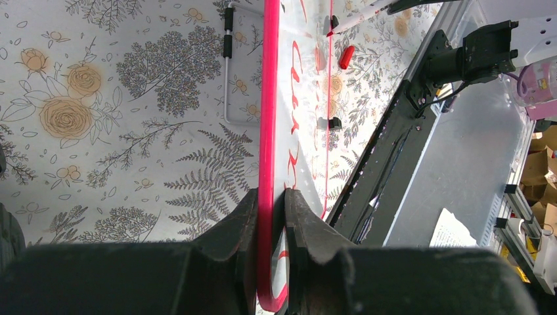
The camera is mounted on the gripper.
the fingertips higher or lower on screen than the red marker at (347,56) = lower
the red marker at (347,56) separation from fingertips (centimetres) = 37.5
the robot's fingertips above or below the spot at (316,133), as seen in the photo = below
